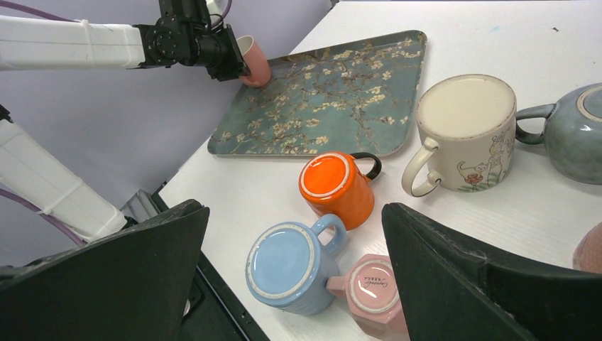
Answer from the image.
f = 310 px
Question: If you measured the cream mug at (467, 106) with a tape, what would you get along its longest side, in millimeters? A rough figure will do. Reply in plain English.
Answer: My estimate is 143 mm.

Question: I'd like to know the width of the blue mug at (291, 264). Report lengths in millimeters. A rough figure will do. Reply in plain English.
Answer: I'd estimate 114 mm.

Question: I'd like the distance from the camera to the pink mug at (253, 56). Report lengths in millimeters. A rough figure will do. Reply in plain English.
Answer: Depth: 697 mm.

